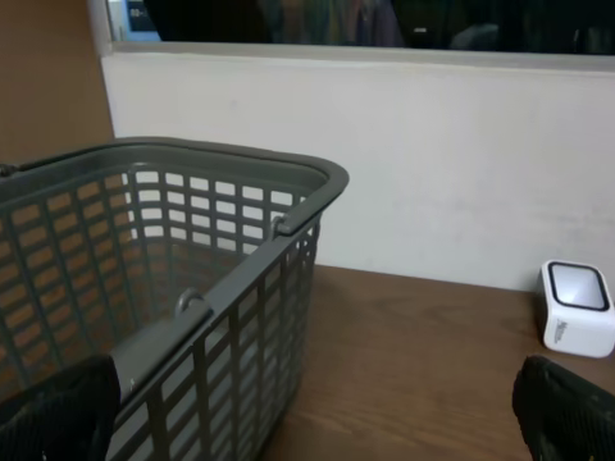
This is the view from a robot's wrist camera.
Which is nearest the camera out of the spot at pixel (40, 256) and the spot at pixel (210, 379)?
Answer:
The spot at pixel (210, 379), I think.
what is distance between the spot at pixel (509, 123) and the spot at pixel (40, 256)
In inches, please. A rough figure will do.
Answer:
Around 24 inches.
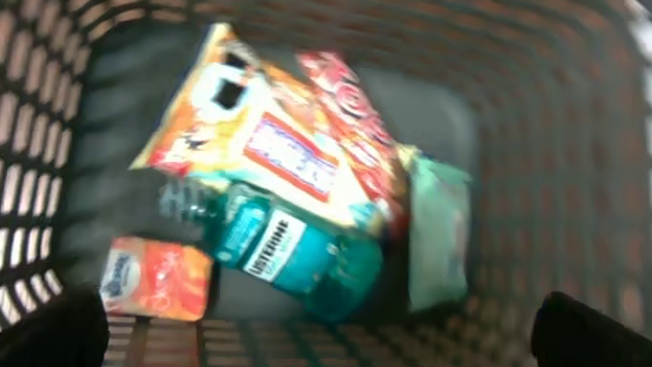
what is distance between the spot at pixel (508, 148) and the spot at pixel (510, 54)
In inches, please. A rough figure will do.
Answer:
Around 3 inches.
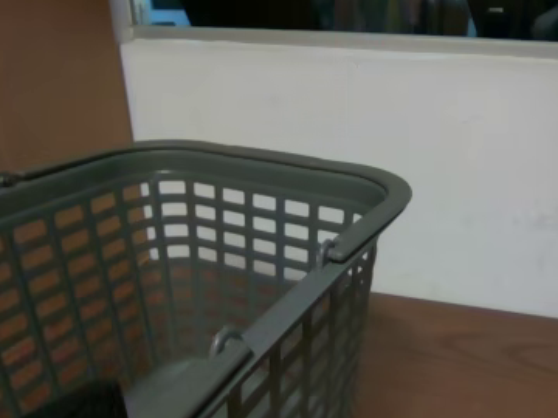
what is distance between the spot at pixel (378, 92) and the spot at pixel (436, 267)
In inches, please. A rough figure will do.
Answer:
Around 10 inches.
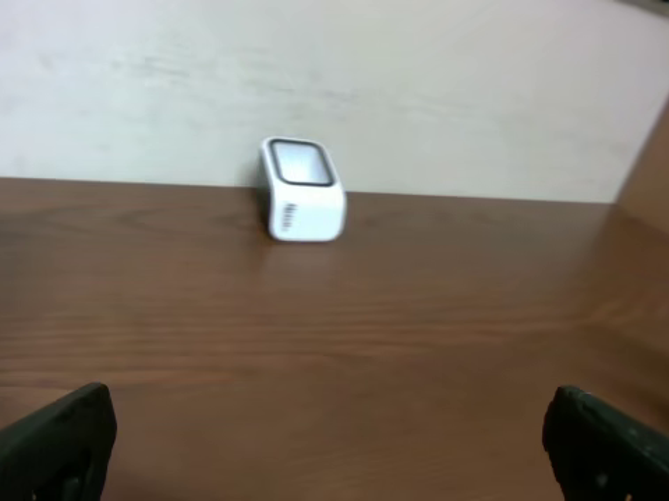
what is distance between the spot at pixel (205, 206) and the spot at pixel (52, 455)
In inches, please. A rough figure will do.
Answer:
Around 20 inches.
